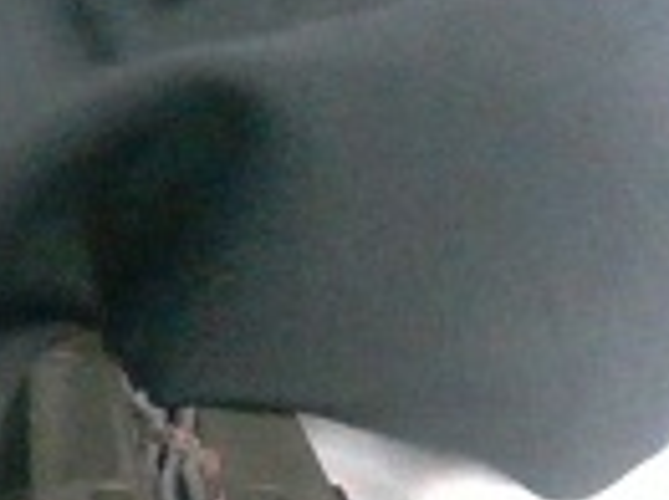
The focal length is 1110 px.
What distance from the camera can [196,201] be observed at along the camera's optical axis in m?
0.107

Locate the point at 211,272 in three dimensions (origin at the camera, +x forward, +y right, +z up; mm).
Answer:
(104, -11, -2)

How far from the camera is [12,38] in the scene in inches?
5.21

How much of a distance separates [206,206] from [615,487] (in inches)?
1.74

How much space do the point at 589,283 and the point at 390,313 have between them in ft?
0.060

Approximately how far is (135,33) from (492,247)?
53 mm

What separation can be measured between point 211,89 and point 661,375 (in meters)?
0.048

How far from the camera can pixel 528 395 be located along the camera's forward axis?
10.6cm

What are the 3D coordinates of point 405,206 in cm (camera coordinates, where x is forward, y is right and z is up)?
(10.7, 0.6, 0.4)

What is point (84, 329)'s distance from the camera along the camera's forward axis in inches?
4.19

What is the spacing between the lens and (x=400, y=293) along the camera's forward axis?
0.344 feet

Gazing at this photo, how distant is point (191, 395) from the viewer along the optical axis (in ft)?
0.324

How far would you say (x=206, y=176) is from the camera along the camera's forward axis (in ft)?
0.353

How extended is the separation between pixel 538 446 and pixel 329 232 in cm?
2.7

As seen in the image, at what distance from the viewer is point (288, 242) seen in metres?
0.104

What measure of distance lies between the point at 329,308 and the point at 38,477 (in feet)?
0.111

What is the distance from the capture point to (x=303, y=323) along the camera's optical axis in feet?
0.336

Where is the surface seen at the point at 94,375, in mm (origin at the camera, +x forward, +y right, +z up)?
(95, -21, -11)
